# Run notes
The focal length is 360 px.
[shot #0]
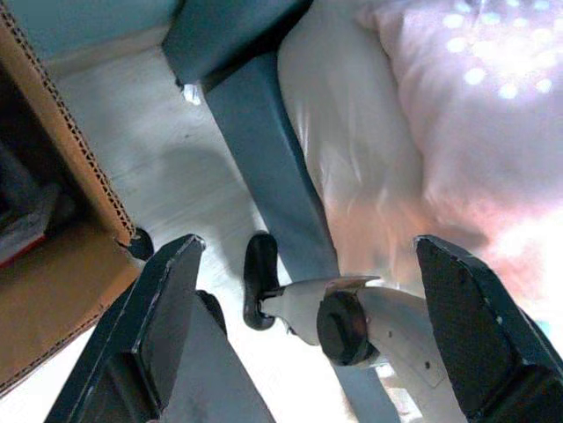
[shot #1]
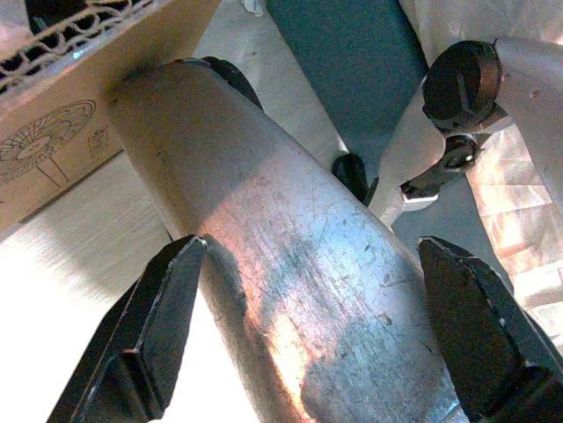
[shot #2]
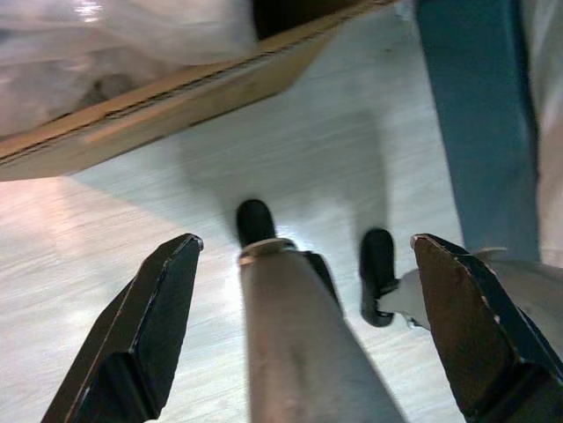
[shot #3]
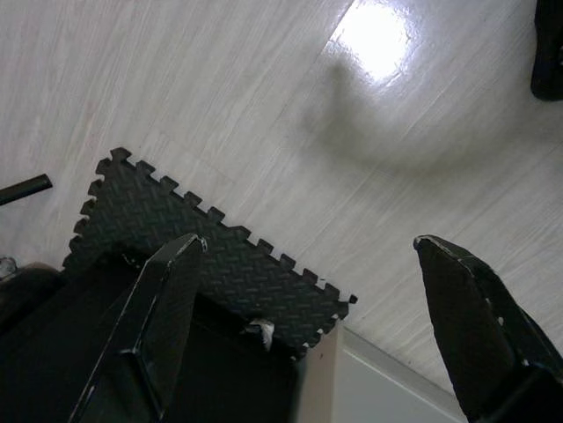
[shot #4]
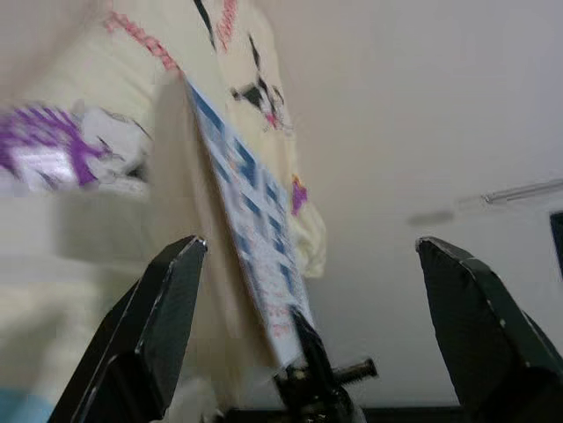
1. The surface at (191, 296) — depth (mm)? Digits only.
99
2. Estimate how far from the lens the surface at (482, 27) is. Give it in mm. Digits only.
840
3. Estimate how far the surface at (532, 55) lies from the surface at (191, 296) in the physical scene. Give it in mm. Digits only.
1010
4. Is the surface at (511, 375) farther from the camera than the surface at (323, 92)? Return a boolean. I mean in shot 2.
false
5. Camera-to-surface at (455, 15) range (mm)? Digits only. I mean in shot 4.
849
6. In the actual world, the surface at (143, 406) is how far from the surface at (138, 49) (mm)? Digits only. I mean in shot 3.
593
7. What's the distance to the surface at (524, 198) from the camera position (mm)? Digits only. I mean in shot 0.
308
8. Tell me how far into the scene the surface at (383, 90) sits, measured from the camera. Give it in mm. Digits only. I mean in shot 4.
901
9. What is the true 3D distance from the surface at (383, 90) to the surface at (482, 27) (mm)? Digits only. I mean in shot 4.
257
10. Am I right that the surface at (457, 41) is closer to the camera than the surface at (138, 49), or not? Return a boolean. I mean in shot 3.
true
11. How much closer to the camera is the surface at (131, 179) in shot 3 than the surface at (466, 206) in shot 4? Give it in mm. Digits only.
269
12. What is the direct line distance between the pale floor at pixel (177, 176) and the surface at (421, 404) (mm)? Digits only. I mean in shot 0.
514
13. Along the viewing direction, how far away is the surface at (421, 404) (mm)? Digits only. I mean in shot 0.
270
